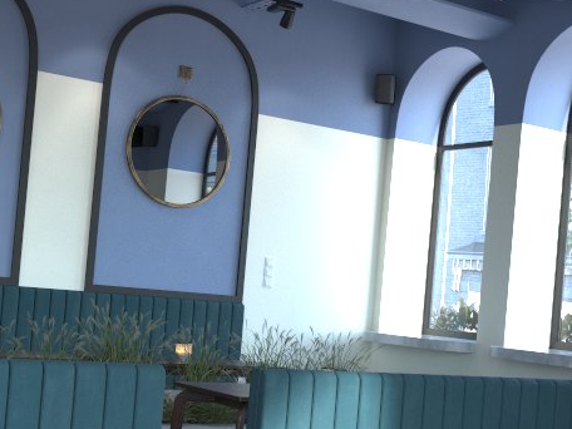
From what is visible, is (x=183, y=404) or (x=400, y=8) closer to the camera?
(x=183, y=404)

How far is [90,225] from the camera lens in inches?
328

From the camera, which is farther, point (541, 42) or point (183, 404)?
point (541, 42)

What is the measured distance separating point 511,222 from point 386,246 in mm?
1595

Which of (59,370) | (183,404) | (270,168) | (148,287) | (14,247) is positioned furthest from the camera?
(270,168)

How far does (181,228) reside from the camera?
8.74m

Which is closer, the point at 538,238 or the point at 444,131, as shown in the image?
the point at 538,238

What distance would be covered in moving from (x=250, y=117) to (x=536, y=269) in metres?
2.59

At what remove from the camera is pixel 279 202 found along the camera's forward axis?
9.19 meters

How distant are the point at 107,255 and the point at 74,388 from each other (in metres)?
4.64

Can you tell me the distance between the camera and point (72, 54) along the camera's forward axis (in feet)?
27.3

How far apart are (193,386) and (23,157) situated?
3.18 m

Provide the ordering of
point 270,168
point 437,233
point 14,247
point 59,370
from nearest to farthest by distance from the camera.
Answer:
point 59,370 < point 14,247 < point 270,168 < point 437,233

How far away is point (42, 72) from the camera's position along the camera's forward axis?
27.0ft

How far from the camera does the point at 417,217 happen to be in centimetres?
978

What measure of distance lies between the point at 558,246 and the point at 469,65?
6.42 ft

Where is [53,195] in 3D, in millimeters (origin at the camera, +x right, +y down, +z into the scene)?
(-1653, -131, 8233)

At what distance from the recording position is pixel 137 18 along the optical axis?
857 cm

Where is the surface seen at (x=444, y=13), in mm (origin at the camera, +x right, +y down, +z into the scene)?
(1174, -1486, 8246)

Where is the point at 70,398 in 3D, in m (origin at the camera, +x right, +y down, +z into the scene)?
(-0.72, 0.62, 3.81)

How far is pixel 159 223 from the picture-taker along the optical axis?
28.4 ft

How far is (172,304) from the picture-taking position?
8.59 m

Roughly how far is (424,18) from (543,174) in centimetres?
148
